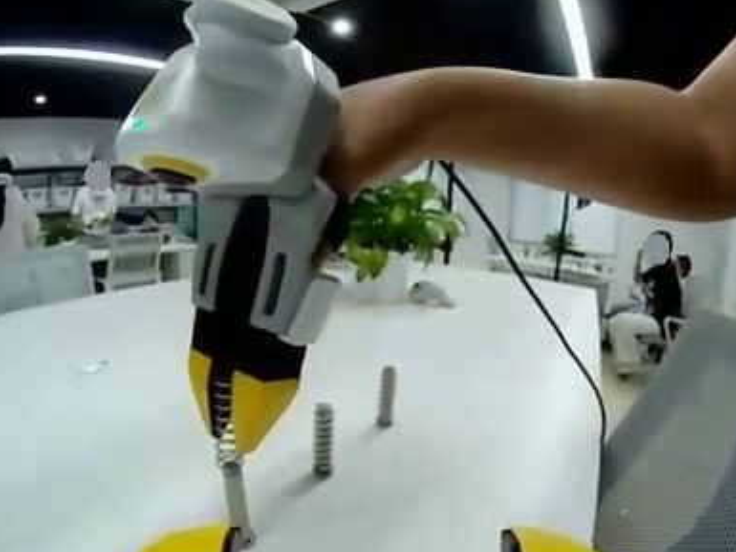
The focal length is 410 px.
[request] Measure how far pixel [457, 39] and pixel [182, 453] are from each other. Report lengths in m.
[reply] 4.02
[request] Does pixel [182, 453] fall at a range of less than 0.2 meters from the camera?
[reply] No
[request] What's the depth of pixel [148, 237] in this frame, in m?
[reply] 2.84
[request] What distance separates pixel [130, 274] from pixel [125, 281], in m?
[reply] 0.08
